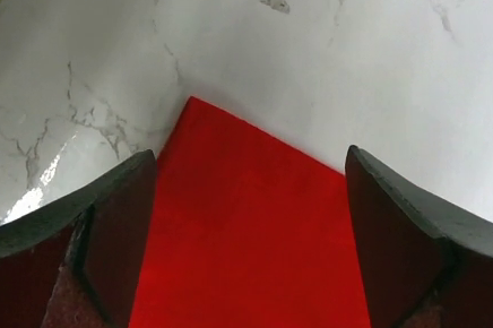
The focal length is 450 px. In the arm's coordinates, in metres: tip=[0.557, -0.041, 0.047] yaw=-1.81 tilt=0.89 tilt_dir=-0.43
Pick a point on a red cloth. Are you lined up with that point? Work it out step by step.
Red cloth: pixel (251, 291)
Where the gripper would land if lowered straight down: (234, 153)
Gap right in the picture ≈ 0.007 m
Gap up in the picture ≈ -0.058 m
Picture right, in the arm's axes = (cos(yaw), sin(yaw)) = (cos(-1.81), sin(-1.81)) = (-0.237, -0.972)
Picture up, in the arm's axes = (-sin(yaw), cos(yaw)) = (0.972, -0.237)
Move = gap right × picture right + gap up × picture up = 0.007 × (-0.237, -0.972) + (-0.058) × (0.972, -0.237) = (-0.058, 0.007) m
Target = tip + move = (0.557, -0.041) + (-0.058, 0.007) = (0.499, -0.034) m
Distance to move = √((-0.058)² + 0.007²) = 0.058 m
Lined up (within 0.02 m)? 0.058 ≥ 0.02, so no
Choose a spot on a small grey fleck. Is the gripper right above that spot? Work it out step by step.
Small grey fleck: pixel (276, 3)
Where the gripper would land if lowered straight down: (234, 153)
Gap right in the picture ≈ 0.017 m
Gap up in the picture ≈ 0.059 m
Picture right, in the arm's axes = (cos(yaw), sin(yaw)) = (cos(-1.81), sin(-1.81)) = (-0.237, -0.972)
Picture up, in the arm's axes = (-sin(yaw), cos(yaw)) = (0.972, -0.237)
Move = gap right × picture right + gap up × picture up = 0.017 × (-0.237, -0.972) + 0.059 × (0.972, -0.237) = (0.053, -0.031) m
Target = tip + move = (0.557, -0.041) + (0.053, -0.031) = (0.610, -0.072) m
Distance to move = √(0.053² + (-0.031)²) = 0.061 m
Lined up (within 0.02 m)? 0.061 ≥ 0.02, so no
